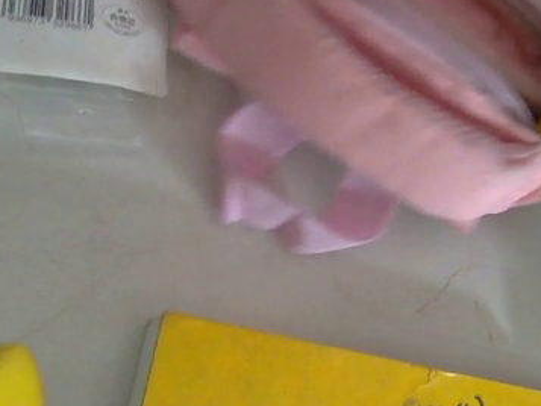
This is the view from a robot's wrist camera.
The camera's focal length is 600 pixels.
How far does the TCP still need to travel forward to reach the level of the pink strap at 258,137, in cm? Return JSON.
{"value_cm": 16}
lateral delta fingertips to the pink strap at 258,137
[cm] Return JSON. Positive means left.
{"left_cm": 3}
